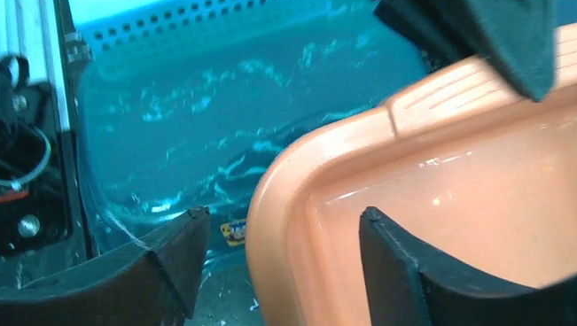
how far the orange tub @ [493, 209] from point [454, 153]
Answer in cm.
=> 4.1
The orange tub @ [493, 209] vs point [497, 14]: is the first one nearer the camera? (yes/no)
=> no
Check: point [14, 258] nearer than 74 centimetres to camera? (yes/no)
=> yes
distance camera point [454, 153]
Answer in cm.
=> 21.6
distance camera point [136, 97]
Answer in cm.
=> 44.6
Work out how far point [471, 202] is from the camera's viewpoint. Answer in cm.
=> 22.0
